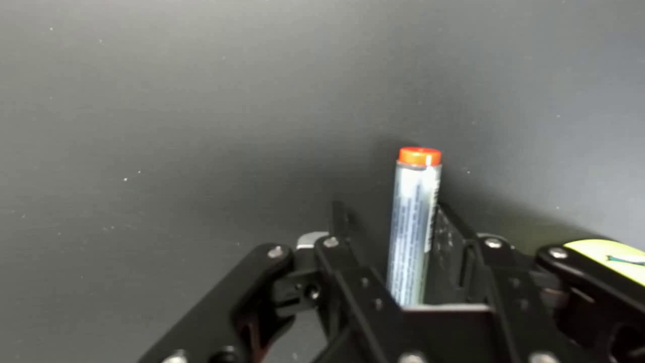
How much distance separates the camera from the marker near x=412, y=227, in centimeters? approx. 15.9 cm
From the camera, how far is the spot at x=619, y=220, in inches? approx. 7.0 in
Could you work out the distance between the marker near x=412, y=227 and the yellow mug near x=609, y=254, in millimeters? approx. 96 mm
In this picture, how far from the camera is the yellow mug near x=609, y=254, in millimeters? approx. 171 mm
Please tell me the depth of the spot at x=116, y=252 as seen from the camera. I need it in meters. approx. 0.186 m
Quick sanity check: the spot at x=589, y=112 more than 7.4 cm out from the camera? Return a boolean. true
